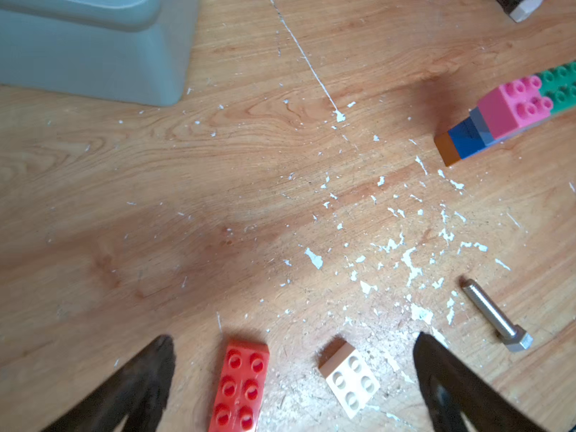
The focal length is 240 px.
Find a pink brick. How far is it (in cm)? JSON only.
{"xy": [513, 107], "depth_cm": 17.3}
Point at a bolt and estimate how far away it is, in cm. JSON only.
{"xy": [516, 338], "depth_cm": 21.8}
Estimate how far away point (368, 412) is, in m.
0.199
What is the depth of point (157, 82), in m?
0.181
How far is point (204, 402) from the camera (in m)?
0.181
